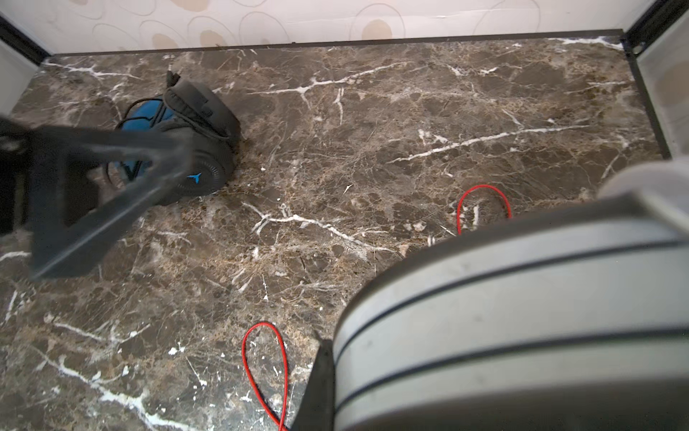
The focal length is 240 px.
Of the surface at (437, 184) and the surface at (87, 55), the shallower in depth is the surface at (437, 184).
The estimated distance from the surface at (317, 207) to the surface at (87, 55) is 63.5 cm.
The image puts the surface at (418, 195) at a depth of 32.9 cm.
The camera is separated from the surface at (317, 207) by 34.1 cm.
From the lens, the surface at (160, 367) is about 29.7 cm away.
